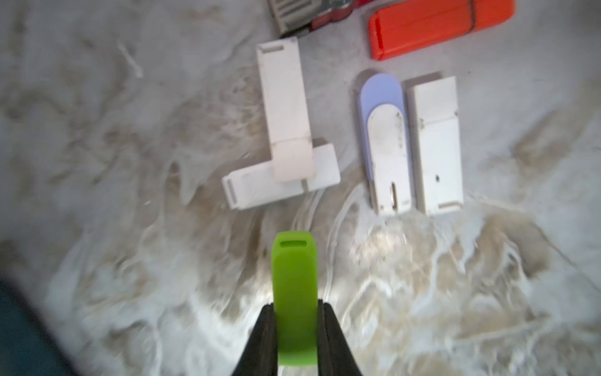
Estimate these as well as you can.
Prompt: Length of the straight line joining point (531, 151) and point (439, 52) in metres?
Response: 0.064 m

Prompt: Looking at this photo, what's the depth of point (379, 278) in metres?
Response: 0.115 m

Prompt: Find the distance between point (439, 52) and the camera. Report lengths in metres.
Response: 0.094 m

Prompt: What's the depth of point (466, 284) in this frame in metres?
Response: 0.115 m

